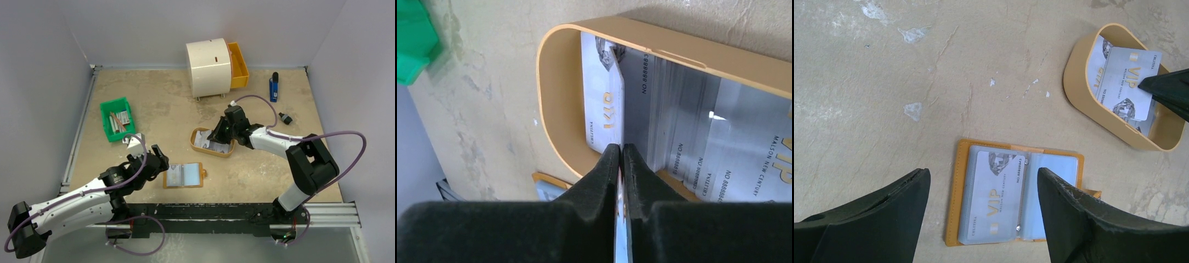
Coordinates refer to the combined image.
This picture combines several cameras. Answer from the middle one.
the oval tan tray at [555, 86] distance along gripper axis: 5.7 centimeters.
